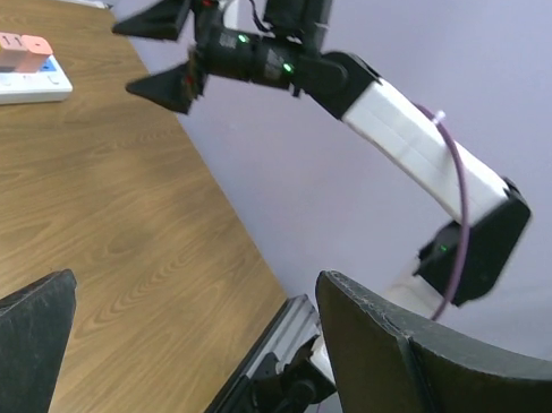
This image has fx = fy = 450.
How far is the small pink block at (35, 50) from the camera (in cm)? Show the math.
Real size ≈ 4.7 cm
Edge pixels: (31, 72), (38, 37)
Size in pixels = √((38 − 31)² + (72 − 37)²) = 36 px
Distance = focal length × real size ÷ size in pixels = 450 × 4.7 ÷ 36 = 58.8 cm
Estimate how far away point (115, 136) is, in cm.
73.0
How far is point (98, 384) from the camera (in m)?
0.50
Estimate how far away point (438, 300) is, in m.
0.49
